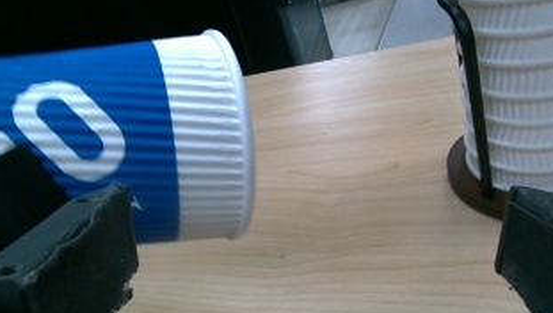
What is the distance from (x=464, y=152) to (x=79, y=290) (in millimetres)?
273

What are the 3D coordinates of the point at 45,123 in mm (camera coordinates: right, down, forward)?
(-62, -9, 106)

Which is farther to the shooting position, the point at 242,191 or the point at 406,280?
the point at 406,280

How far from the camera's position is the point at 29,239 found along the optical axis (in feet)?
0.211

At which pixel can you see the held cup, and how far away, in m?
(104, 132), 0.108 m

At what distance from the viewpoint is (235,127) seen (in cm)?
11.8

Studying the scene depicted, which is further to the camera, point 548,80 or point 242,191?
point 548,80

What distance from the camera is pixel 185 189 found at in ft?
0.383

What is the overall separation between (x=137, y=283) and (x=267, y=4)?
1.228 metres

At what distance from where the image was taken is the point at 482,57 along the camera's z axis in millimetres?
199

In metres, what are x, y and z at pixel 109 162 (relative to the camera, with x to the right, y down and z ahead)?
(-0.047, 0.002, 0.109)

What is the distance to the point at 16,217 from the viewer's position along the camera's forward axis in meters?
0.095

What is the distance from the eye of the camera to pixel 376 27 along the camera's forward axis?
2549 mm

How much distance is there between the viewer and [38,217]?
9.8 centimetres

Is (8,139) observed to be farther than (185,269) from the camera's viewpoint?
No

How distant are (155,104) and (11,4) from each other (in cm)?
131.6

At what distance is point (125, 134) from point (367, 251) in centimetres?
18.7

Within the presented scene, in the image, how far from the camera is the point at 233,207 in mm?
125
